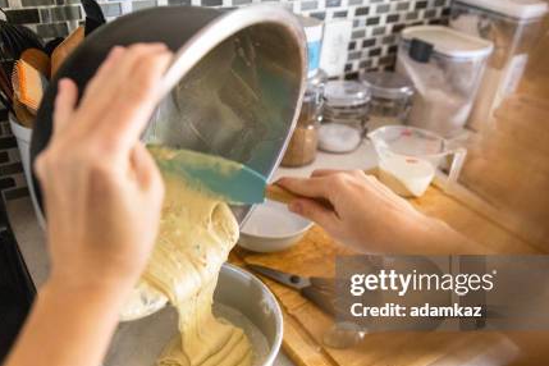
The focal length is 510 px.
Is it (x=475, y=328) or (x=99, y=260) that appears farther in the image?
(x=475, y=328)

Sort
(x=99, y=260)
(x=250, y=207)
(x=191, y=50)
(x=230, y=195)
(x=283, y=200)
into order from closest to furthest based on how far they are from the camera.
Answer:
(x=99, y=260)
(x=191, y=50)
(x=230, y=195)
(x=250, y=207)
(x=283, y=200)

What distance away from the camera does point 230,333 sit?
0.58 meters

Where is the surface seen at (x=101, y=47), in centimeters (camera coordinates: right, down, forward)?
(-12, -9, 35)

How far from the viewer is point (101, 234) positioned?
10.3 inches

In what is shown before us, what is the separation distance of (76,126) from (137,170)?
41 mm

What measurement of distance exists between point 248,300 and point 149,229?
1.21 ft

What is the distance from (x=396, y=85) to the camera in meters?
1.09

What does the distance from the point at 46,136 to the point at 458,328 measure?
0.52 m

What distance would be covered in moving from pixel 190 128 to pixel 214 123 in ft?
0.09

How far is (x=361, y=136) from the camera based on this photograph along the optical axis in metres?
1.05

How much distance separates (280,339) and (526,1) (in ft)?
2.93

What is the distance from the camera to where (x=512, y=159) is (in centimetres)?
36

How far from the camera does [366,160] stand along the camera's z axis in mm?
1014

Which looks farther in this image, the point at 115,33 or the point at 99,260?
the point at 115,33

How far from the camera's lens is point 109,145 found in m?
0.26

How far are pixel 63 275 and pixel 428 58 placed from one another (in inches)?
36.8

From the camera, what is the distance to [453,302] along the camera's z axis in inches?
25.4

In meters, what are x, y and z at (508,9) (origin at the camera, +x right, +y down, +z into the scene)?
(0.46, -0.34, 1.03)

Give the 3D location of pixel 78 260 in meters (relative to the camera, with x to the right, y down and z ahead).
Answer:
(-0.10, 0.04, 0.26)

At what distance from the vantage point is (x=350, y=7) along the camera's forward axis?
3.38 feet

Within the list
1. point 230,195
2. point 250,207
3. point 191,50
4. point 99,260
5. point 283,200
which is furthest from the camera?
point 283,200
